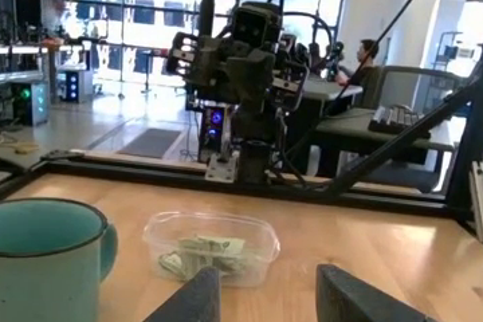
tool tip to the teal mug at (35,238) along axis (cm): 26
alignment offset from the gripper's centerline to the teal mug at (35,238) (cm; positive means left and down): (18, 11)
